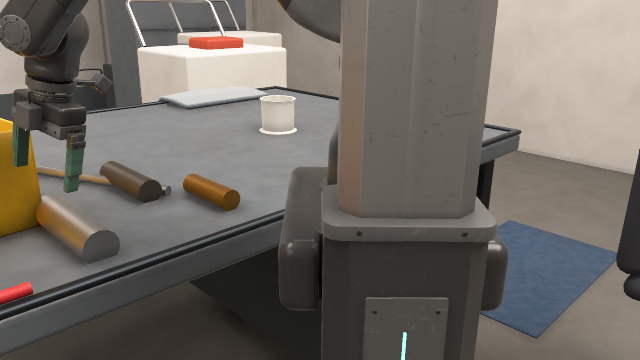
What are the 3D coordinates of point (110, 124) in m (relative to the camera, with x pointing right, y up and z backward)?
(-0.682, 0.181, -1.720)

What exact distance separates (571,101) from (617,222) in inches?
53.38

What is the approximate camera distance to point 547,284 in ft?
7.712

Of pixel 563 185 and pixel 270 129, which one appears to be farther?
pixel 563 185

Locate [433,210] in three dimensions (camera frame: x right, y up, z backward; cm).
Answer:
(10.6, -2.8, -49.2)

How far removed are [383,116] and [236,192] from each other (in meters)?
0.617

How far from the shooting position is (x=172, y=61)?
98.13 inches

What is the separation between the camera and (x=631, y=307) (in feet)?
7.205

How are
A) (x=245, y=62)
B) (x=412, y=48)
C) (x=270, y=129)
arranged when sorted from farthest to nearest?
(x=245, y=62)
(x=270, y=129)
(x=412, y=48)

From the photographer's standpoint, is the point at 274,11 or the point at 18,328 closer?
the point at 18,328

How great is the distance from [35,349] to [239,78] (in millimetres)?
1476

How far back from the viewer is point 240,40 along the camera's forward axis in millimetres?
2758

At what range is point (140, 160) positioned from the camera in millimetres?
1344

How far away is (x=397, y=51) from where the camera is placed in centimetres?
44.5

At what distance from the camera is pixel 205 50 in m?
2.600

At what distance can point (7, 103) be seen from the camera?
4.827 m

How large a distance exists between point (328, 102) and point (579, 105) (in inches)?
107.85

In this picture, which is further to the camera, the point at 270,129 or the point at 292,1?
the point at 270,129

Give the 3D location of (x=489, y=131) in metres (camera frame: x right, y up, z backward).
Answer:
(0.544, 0.156, -1.696)

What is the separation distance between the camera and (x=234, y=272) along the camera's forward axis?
186.6 cm

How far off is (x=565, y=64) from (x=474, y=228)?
160.69 inches

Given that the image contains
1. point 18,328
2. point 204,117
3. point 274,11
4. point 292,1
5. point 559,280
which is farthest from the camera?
point 274,11

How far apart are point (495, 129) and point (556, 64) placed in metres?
2.786
